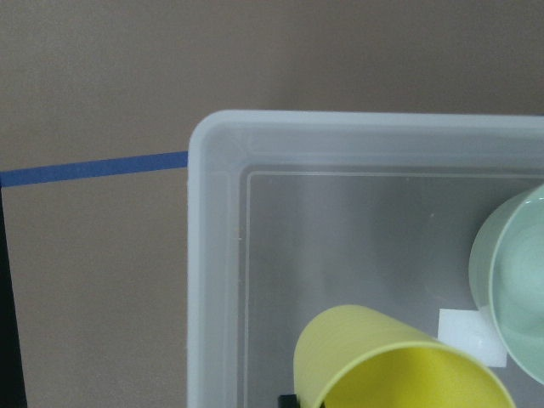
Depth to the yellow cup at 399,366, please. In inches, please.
8 in
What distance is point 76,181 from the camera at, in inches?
10 in
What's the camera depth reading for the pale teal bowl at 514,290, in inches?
10 in
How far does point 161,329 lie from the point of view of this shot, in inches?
10 in
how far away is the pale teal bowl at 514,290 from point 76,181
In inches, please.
11 in
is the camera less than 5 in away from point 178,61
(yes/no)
no
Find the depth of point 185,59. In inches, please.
10 in
